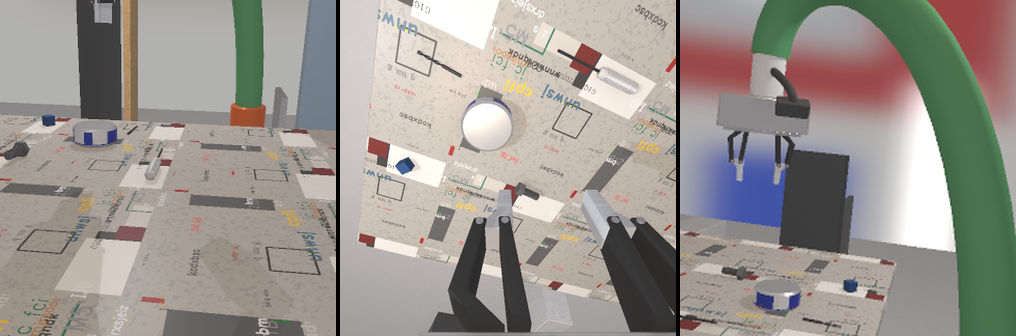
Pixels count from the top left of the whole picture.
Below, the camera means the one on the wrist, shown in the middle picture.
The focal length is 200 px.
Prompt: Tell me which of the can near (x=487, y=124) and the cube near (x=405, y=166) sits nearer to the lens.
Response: The can is closer to the camera.

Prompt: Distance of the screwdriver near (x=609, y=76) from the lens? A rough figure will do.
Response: It's 31 cm away.

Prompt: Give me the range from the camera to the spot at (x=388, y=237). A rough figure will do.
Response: Around 49 cm.

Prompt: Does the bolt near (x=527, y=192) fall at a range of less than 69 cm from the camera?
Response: yes

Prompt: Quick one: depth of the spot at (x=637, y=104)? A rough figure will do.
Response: Looks like 35 cm.

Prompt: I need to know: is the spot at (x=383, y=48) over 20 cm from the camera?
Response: yes

